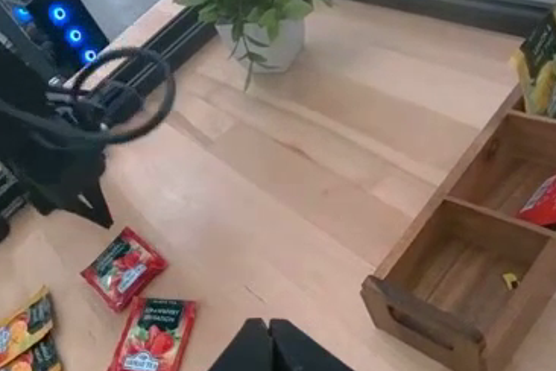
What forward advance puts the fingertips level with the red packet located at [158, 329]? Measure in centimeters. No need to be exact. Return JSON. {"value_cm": 27}
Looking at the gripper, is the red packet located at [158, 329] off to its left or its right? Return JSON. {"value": "left"}
